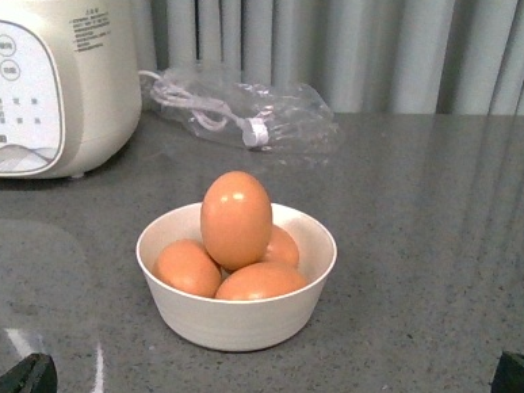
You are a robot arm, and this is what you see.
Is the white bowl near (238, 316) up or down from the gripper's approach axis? down
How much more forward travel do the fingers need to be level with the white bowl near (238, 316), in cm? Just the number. 15.1
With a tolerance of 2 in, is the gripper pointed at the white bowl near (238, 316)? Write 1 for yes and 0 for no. 0
